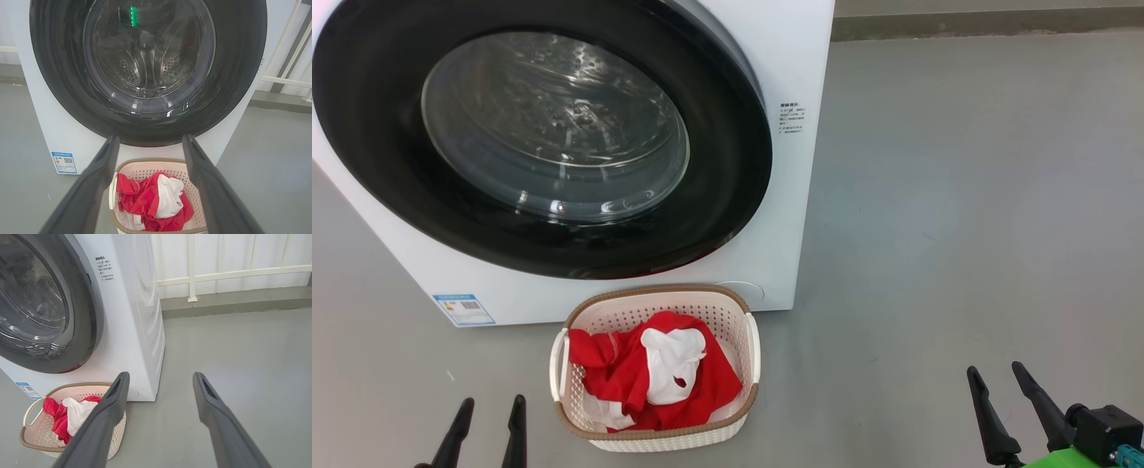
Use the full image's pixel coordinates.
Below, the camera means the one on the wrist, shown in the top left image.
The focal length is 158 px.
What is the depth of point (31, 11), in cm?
28.1
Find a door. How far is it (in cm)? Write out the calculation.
Pixel: (56, 80)
Endpoints: (41, 73), (255, 73)
Apparent size = 255 - 41 = 214 px
Physical size ≈ 48.7 cm
Depth = focal length * physical size / apparent size = 158 * 48.7 / 214 = 36.0 cm
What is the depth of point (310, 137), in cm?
109.4
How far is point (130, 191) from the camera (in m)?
0.47
